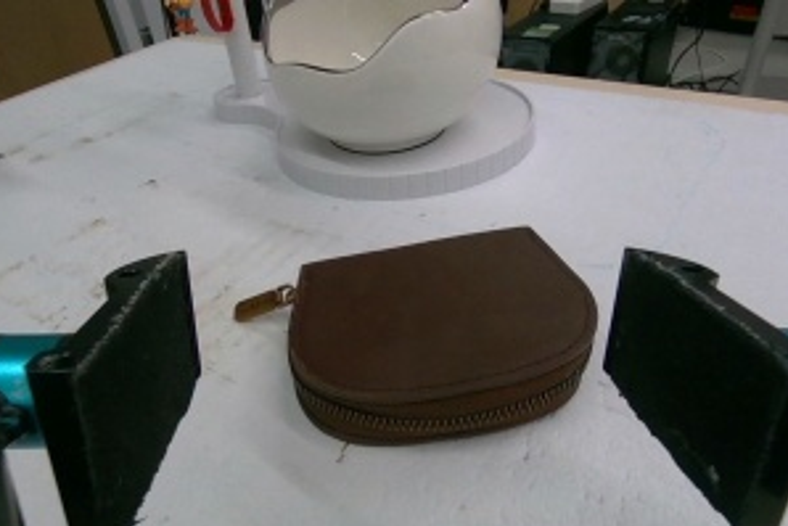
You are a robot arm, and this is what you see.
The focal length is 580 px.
To fit around the brown pouch seen at column 445, row 323, the fingers should spread 103 millimeters.
The bowl seen at column 382, row 64 sits 277 millimeters from the camera.
